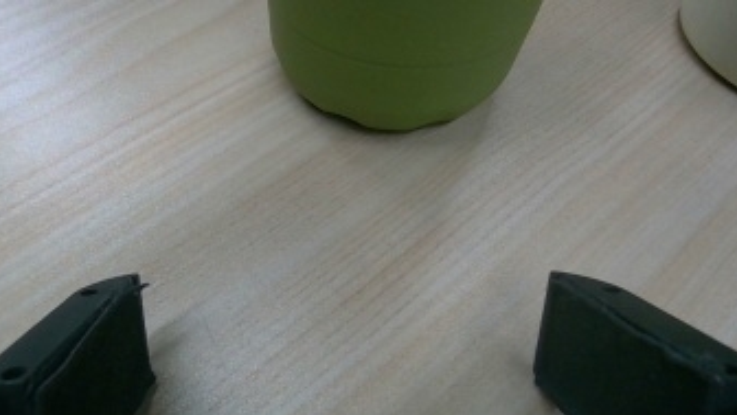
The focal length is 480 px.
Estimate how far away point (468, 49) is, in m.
0.109
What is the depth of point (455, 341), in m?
0.106
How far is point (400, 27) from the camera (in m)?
0.103
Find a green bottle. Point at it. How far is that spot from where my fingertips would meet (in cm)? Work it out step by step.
Where the fingertips would meet: pixel (345, 295), depth ~ 11.4 cm
Green bottle: pixel (393, 62), depth ~ 11.1 cm
Ahead = object depth - fingertip depth = 11.1 - 11.4 = -0.3 cm
Right of the fingertips ~ 1.1 cm
Down from the fingertips ~ -5.5 cm
Distance = sqrt(ahead**2 + right**2 + down**2) = sqrt((-0.3)**2 + 1.1**2 + (-5.5)**2) = 5.6 cm
